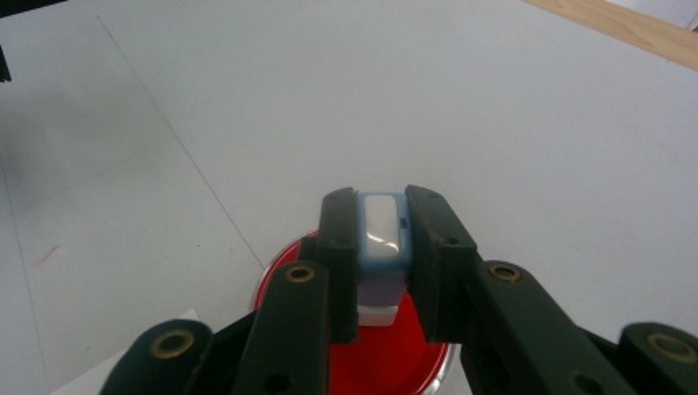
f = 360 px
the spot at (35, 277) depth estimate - 167 mm
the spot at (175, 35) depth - 292 mm
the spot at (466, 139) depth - 210 mm
